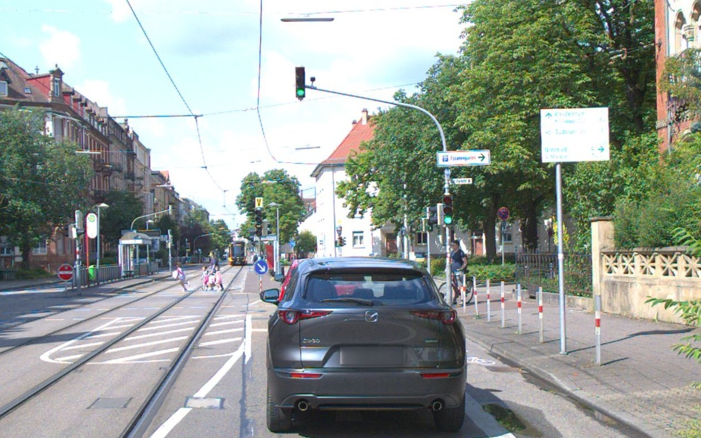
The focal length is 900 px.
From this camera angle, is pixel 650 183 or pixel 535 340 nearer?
pixel 535 340

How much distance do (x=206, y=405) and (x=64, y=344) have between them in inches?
307

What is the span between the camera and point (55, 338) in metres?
17.5

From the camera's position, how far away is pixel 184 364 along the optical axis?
12743 millimetres

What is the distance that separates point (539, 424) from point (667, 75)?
19.3 meters

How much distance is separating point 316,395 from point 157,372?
205 inches

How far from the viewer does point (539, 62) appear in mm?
30718

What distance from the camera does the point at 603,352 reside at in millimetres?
13095

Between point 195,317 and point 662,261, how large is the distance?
11318 mm

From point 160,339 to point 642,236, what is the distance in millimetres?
9705

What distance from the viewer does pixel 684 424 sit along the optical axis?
27.5 feet

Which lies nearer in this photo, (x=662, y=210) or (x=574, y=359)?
(x=574, y=359)

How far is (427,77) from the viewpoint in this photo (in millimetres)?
44541

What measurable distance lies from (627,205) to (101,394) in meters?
12.7

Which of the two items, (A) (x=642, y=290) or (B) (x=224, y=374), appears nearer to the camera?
(B) (x=224, y=374)

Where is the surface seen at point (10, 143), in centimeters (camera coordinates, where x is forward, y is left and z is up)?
(6524, 2475, 519)

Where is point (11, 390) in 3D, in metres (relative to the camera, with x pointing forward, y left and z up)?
(10.39, 3.96, -1.91)

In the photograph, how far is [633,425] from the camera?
872cm

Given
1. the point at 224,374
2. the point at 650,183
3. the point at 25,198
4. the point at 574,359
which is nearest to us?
the point at 224,374

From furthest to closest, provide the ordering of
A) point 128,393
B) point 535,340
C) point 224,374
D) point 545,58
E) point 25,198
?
1. point 25,198
2. point 545,58
3. point 535,340
4. point 224,374
5. point 128,393

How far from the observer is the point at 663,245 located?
56.7 ft

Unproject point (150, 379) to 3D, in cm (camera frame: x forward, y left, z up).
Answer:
(1112, 249, -191)

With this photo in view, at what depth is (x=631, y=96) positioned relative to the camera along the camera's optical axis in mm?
35170
